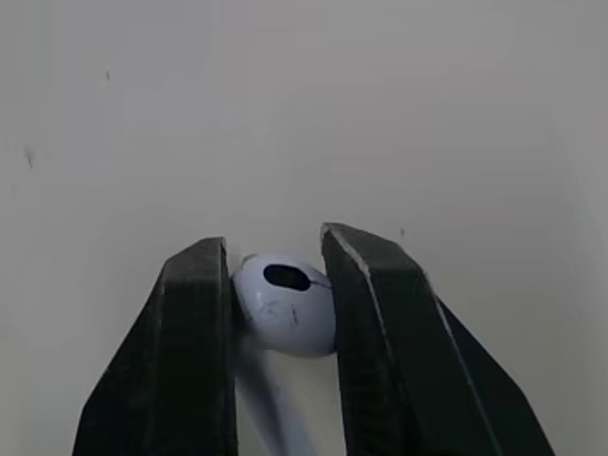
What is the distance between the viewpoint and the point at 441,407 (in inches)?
2.60

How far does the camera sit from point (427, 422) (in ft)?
0.211

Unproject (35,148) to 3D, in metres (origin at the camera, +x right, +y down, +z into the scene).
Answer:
(-0.047, -0.014, 0.111)

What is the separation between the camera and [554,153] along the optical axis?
0.388ft

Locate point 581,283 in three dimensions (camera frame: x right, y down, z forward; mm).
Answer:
(45, 9, 116)

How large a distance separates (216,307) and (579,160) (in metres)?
0.074

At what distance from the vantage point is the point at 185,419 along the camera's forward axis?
0.209 feet

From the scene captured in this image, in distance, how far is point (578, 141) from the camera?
119mm

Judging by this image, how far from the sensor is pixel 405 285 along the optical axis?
7.9 cm

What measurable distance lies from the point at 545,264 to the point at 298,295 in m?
0.048

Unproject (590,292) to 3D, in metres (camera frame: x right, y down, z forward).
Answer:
(0.046, 0.010, 0.116)

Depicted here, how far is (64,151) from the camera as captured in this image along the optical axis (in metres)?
0.111

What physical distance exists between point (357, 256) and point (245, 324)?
1.8 cm

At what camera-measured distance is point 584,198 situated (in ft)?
0.387

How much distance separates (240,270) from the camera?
0.093 meters
